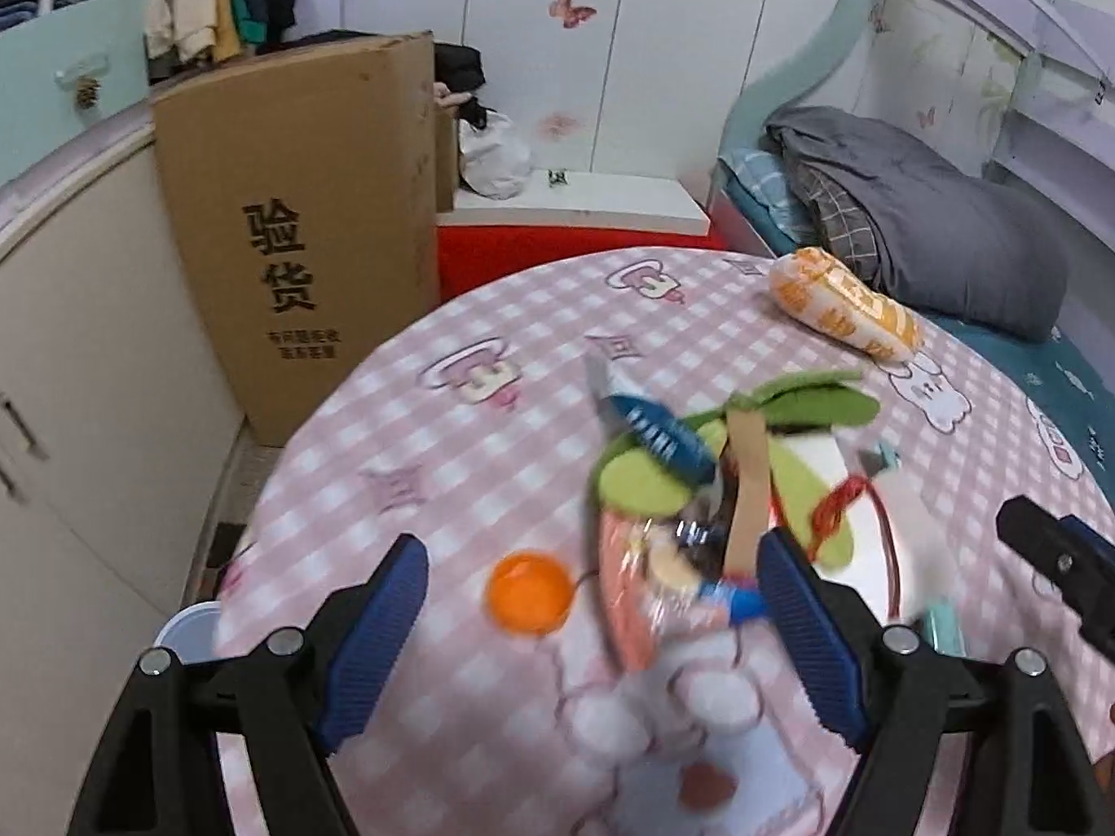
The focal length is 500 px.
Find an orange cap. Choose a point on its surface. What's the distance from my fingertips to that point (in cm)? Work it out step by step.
Where the fingertips would meet: pixel (589, 536), depth ≈ 13.1 cm
Orange cap: pixel (527, 591), depth ≈ 16.4 cm
Ahead = object depth − fingertip depth = 16.4 − 13.1 = 3.3 cm
Right of the fingertips ≈ -2.1 cm
Down from the fingertips ≈ 2.9 cm
Distance = √(ahead² + right² + down²) = √(3.3² + (-2.1)² + 2.9²) = 4.9 cm
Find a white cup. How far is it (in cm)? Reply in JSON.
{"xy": [190, 631], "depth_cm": 49.9}
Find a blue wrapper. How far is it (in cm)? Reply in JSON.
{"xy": [660, 433], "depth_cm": 19.8}
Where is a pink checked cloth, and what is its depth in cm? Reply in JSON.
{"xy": [464, 481], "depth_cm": 20.5}
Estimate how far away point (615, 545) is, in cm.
16.9
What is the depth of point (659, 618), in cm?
15.3
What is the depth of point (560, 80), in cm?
116.3
